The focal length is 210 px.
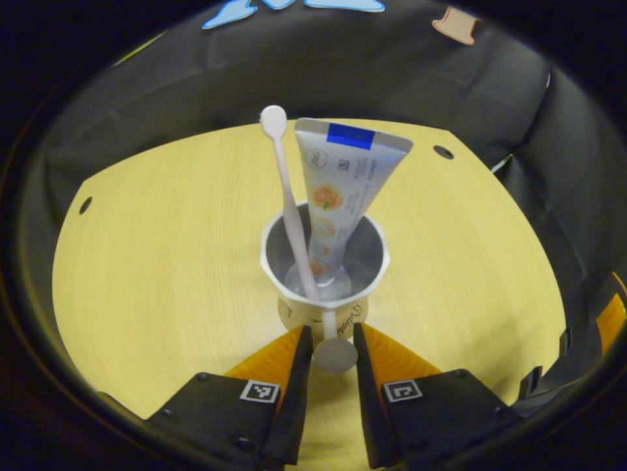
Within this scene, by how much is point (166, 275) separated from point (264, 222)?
0.513 feet

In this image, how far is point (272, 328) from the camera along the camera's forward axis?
0.193 metres

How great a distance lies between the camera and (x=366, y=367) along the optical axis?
8.5 centimetres

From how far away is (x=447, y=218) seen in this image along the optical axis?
11.03 inches

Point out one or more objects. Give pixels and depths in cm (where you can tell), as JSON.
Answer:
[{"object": "pale pink toothbrush", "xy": [288, 196], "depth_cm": 12.2}, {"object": "silver toothpaste tube", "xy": [339, 177]}, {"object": "white cup", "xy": [366, 252]}, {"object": "yellow wooden table", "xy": [163, 261], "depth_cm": 22.5}]

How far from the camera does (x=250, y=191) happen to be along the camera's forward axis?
0.960 ft

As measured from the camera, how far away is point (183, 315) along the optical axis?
19.1 cm

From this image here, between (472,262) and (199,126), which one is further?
(199,126)

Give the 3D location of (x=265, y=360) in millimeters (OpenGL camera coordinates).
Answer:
(-28, -76, -93)

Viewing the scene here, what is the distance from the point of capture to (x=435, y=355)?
17.3 centimetres

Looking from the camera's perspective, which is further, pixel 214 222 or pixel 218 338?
pixel 214 222

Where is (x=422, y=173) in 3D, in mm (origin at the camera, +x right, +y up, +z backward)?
(201, 133, -335)

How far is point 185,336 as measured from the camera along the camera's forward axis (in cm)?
17.8

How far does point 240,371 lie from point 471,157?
641 millimetres

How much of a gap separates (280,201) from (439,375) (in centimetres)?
27.5

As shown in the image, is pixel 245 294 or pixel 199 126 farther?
pixel 199 126

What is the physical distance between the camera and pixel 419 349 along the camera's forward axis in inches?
7.04

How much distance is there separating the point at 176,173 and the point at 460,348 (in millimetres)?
548
